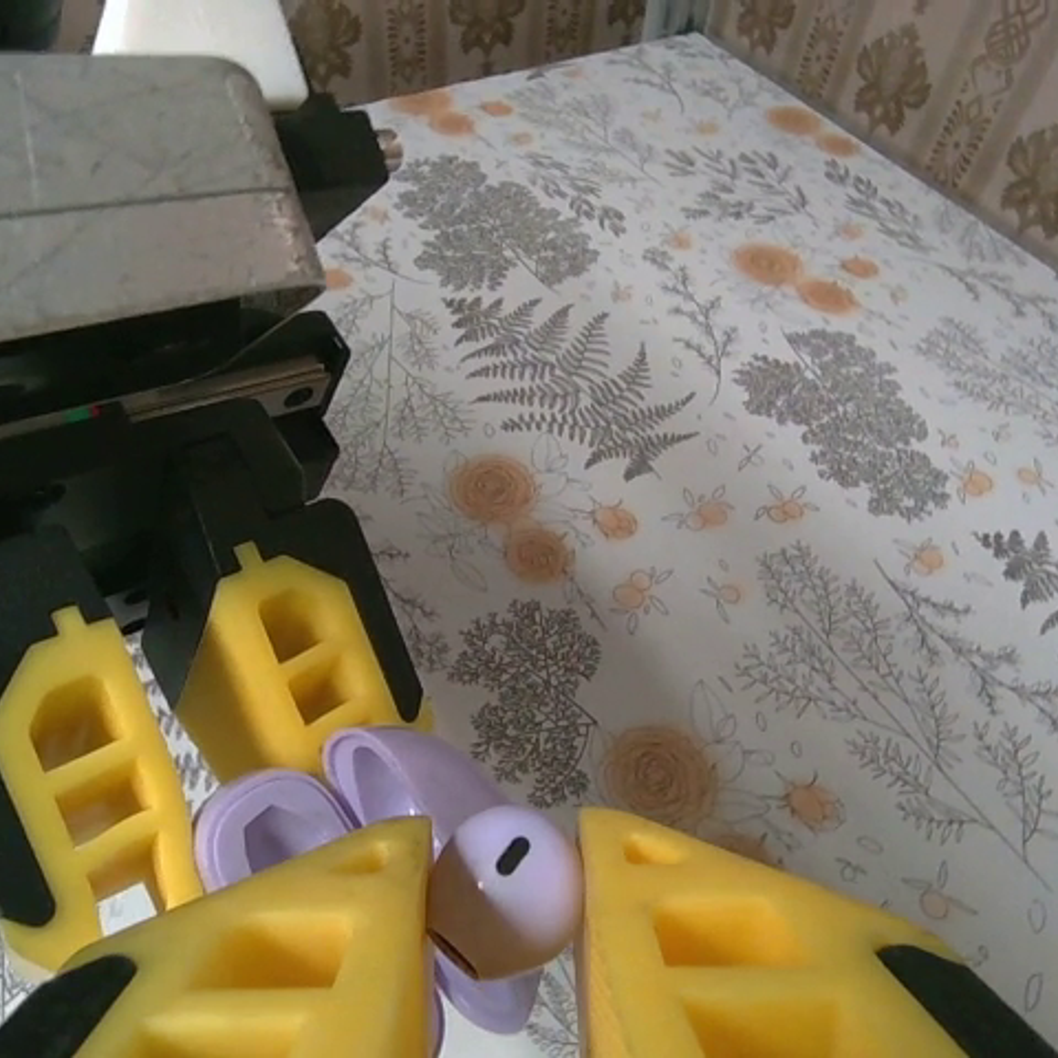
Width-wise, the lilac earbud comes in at 1.5 cm.
